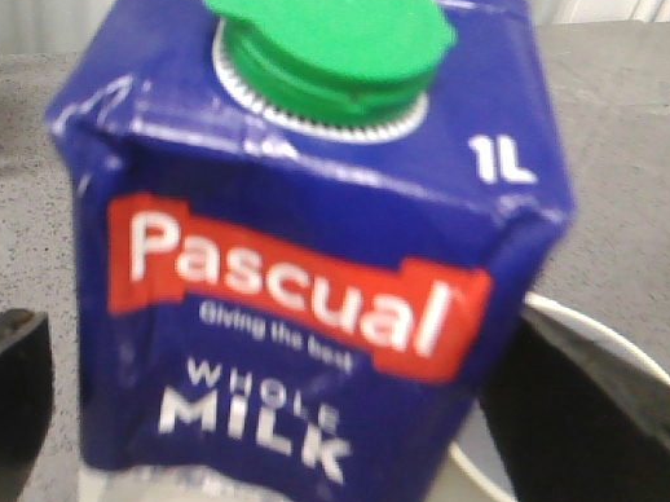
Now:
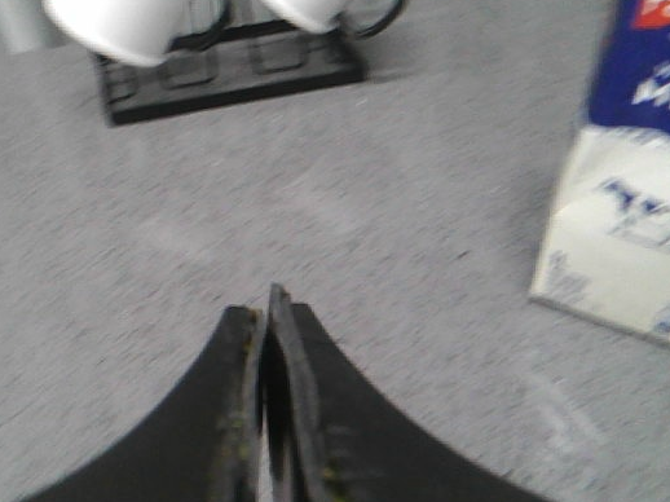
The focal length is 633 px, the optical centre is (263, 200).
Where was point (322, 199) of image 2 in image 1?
out of view
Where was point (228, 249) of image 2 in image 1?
out of view
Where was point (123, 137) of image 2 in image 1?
out of view
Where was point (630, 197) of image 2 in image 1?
out of view
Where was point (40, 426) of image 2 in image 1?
out of view
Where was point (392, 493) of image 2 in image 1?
on the gripper
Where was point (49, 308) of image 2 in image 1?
out of view
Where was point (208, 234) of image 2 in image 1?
out of view
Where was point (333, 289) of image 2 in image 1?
out of view
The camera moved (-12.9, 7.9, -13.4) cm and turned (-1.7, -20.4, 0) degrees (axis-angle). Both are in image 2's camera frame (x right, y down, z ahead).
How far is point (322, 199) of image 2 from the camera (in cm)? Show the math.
In image 1: out of view, so can't triangulate
Depth ≈ 42.8 cm
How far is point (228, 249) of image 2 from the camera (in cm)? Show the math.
In image 1: out of view, so can't triangulate
Depth ≈ 39.6 cm
